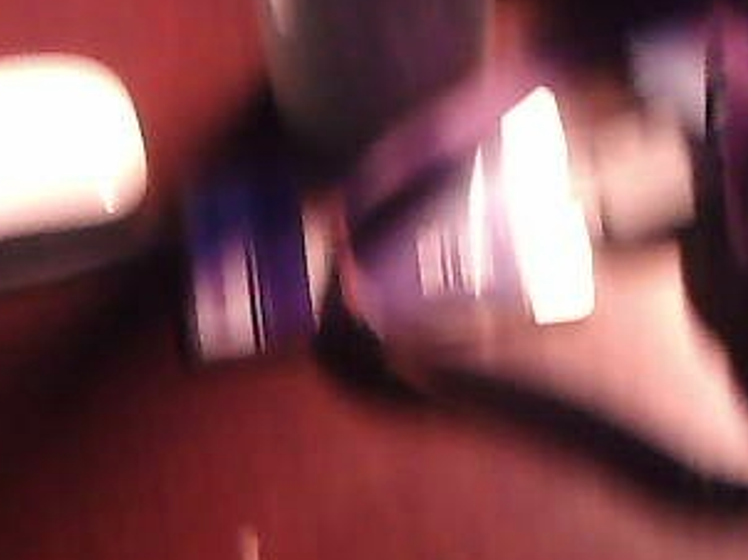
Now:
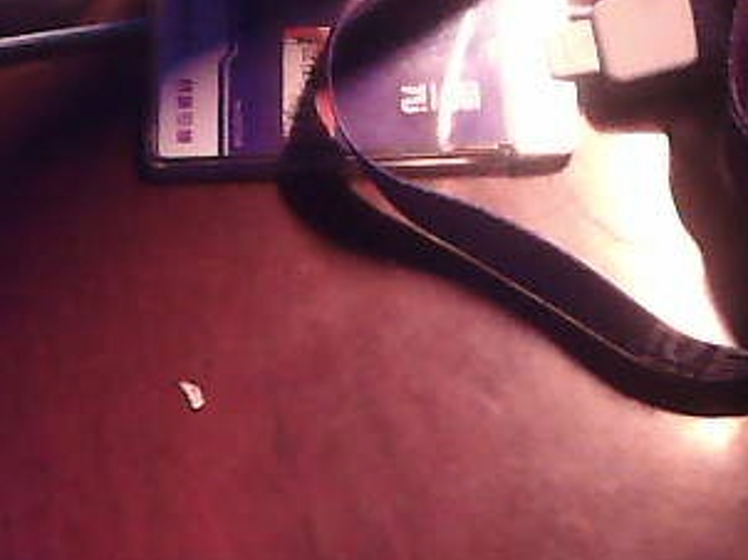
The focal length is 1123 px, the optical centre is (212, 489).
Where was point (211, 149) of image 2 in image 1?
[248, 340]
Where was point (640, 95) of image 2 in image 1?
[645, 239]
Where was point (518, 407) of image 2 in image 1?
[563, 542]
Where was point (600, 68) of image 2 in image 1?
[604, 218]
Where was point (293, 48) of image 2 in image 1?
[314, 240]
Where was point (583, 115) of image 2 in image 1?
[596, 263]
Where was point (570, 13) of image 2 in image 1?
[575, 172]
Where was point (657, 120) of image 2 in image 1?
[667, 260]
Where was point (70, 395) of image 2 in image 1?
out of view
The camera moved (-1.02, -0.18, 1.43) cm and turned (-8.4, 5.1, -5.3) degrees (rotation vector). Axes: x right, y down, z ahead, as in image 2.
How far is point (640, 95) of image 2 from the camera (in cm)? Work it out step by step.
Match in image 1: (645, 239)
Lens distortion: small
With the camera's turn undone = (645, 239) rotated by (8.4, -5.1, 5.3) degrees = (578, 108)
Parallax in x = 578 - 640 = -62 px
Pixels from centre = 578 - 212 = 366 px
Depth = (focal length * move right - pixels from centre * move ahead) / parallax = (1123 * (-1.02) - 366 * 1.43) / (-62) = (-1145.46 - 523.38) / (-62) = -1668.84 / (-62) = 26.9 cm
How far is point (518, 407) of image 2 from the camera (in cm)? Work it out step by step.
Match in image 1: (563, 542)
Lens distortion: small
With the camera's turn undone = (563, 542) rotated by (8.4, -5.1, 5.3) degrees = (458, 405)
Parallax in x = 458 - 518 = -60 px
Pixels from centre = 458 - 212 = 246 px
Depth = (focal length * move right - pixels from centre * move ahead) / parallax = (1123 * (-1.02) - 246 * 1.43) / (-60) = (-1145.46 - 351.78) / (-60) = -1497.24 / (-60) = 25.0 cm
